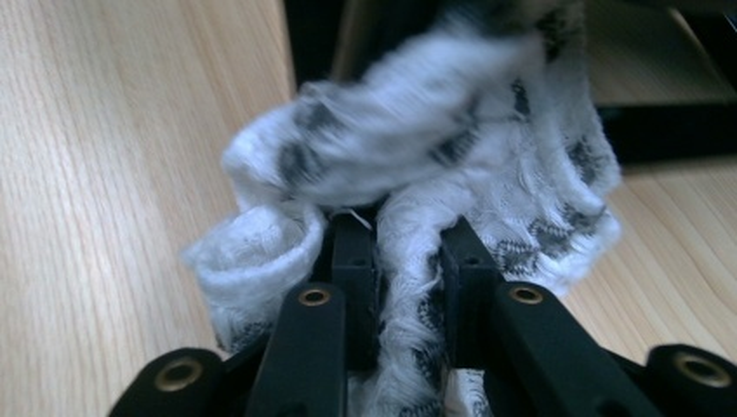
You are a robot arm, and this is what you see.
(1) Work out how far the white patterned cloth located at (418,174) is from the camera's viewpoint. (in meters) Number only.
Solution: 0.09
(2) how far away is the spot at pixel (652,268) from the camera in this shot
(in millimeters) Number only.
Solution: 139
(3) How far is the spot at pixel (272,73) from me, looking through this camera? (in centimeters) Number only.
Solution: 14
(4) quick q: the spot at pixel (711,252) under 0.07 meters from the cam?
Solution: No
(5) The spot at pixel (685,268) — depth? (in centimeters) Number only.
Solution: 14
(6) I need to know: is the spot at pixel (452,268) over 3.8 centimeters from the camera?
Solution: Yes
